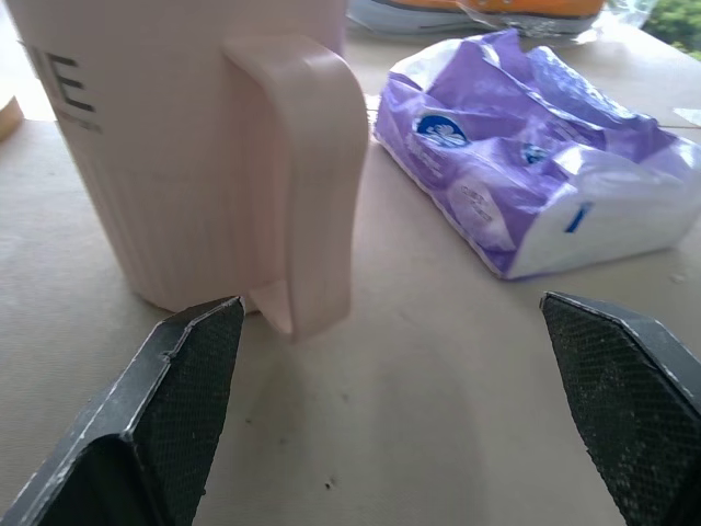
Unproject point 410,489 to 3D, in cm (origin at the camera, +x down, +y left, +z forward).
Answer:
(5.7, -1.6, 10.8)

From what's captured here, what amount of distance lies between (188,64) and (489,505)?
12.3 centimetres

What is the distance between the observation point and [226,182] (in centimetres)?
10.6

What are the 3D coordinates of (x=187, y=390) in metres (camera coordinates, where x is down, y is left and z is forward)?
(0.021, 0.025, 0.070)

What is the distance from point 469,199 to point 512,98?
0.062 m

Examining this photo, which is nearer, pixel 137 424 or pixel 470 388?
pixel 137 424

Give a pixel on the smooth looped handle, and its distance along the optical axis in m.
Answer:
[311,176], 0.089 m

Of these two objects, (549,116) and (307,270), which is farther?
(549,116)

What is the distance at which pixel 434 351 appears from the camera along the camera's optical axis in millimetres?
140

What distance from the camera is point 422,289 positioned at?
0.533 ft

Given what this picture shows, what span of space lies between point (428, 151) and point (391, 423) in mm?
125

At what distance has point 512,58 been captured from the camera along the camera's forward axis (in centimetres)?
22.3

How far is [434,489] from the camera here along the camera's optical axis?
109 mm

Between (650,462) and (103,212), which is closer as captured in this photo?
(650,462)

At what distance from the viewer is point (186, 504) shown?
67mm

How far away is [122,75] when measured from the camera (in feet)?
0.288

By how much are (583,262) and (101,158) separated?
176 mm

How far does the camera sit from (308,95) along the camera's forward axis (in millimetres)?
84
